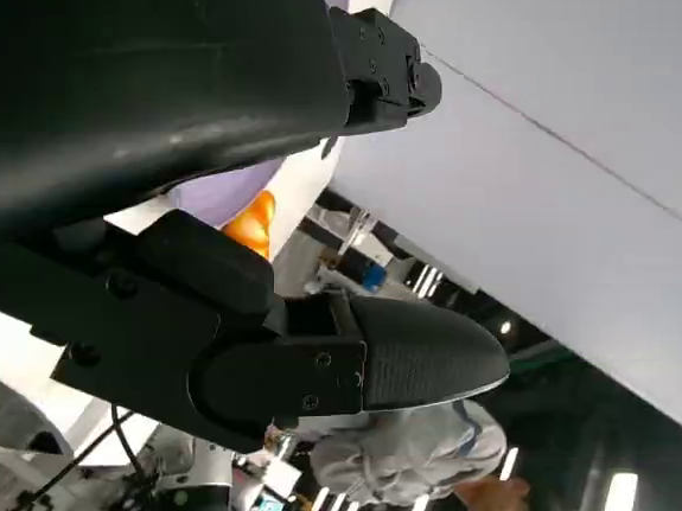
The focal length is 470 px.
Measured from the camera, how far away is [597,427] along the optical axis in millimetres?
2372

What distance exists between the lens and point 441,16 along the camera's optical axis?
51.9cm

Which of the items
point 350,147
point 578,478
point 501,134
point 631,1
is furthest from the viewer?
point 578,478

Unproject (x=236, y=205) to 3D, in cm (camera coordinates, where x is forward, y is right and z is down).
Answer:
(36.3, -8.0, -3.9)

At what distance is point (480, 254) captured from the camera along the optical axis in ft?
2.46

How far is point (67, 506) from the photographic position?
2190 millimetres

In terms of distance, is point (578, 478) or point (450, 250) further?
point (578, 478)

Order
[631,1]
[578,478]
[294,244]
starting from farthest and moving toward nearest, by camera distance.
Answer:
1. [294,244]
2. [578,478]
3. [631,1]

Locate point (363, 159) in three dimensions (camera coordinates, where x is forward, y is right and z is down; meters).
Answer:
(0.749, 0.037, -0.155)

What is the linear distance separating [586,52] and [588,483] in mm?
2409

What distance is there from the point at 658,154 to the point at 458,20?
269 mm

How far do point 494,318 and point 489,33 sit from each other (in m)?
3.20

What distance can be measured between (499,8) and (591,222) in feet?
0.98

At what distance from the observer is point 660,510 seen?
2.02 meters

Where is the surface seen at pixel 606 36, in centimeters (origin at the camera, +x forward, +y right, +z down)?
(44.5, 26.3, -21.8)

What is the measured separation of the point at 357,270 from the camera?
4.25 metres

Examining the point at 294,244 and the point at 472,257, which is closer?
the point at 472,257

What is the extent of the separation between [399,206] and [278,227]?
8.69 inches

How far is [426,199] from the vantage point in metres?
0.73

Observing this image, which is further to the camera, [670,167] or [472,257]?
[472,257]

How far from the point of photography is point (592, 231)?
0.61 metres

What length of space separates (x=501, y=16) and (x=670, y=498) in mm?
2395

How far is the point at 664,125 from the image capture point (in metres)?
0.48
